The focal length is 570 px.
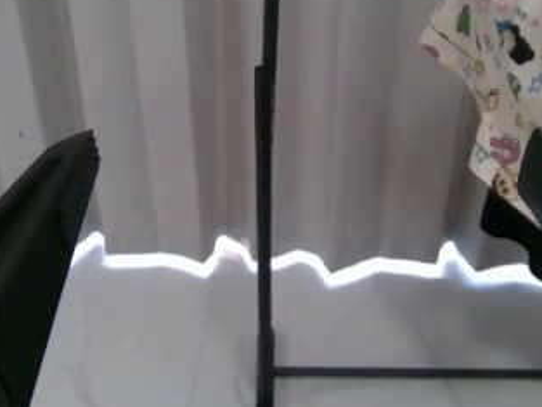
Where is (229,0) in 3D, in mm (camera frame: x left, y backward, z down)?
(89, -1187, -438)

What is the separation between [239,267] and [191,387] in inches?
14.58

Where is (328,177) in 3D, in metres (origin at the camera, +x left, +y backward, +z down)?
(-0.146, -1.424, -0.066)

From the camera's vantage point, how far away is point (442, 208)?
4.819 ft

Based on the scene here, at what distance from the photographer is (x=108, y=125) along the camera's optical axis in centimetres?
135.4

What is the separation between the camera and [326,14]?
119.6 centimetres

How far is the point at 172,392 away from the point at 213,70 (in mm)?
709

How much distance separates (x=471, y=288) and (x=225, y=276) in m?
0.627

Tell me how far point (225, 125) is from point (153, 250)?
1.335 ft

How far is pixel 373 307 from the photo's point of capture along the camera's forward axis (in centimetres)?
139.5

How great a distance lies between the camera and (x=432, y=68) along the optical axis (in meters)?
1.253

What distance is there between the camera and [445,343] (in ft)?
4.298

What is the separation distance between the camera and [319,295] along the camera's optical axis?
1422 mm

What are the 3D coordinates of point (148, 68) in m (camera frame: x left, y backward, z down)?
(0.280, -1.265, -0.309)

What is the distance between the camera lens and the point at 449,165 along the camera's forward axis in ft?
4.574

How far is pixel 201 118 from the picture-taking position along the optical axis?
1342 mm

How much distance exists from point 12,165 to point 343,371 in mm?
933

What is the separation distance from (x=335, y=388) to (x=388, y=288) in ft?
1.091
